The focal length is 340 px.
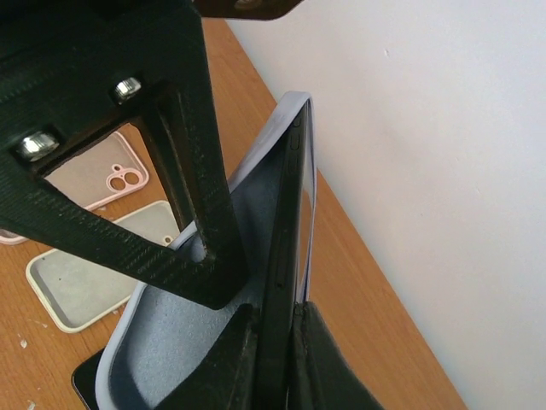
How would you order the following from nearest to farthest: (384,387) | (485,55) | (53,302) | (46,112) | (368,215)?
(46,112), (53,302), (485,55), (384,387), (368,215)

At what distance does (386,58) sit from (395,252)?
28.7cm

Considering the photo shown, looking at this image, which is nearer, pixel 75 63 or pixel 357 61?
pixel 75 63

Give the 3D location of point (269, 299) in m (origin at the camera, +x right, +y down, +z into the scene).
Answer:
(-0.001, 0.024, 0.084)

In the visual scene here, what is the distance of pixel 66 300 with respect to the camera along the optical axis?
0.295 meters

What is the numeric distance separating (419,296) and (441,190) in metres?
0.184

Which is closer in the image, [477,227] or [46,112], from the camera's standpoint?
[46,112]

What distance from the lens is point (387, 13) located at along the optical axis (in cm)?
42.0

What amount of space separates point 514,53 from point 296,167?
365 mm

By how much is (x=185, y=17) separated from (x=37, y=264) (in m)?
0.304

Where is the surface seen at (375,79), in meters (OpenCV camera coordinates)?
(0.142, -0.171, 0.458)

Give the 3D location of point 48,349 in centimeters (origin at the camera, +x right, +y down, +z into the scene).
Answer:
(-18.8, 12.2, 27.6)

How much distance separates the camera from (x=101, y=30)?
0.212 ft

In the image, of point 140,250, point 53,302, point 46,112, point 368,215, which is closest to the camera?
point 46,112

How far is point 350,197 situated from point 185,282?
48.6 cm

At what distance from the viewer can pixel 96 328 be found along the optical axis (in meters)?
0.300

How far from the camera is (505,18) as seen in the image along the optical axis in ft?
1.134

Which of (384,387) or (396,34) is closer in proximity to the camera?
(396,34)

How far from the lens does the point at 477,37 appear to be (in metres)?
0.367

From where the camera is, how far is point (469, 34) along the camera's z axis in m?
0.370

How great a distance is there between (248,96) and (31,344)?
42.8 centimetres

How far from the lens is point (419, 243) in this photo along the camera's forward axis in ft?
1.630

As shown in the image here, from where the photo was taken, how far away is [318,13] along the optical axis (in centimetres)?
48.2
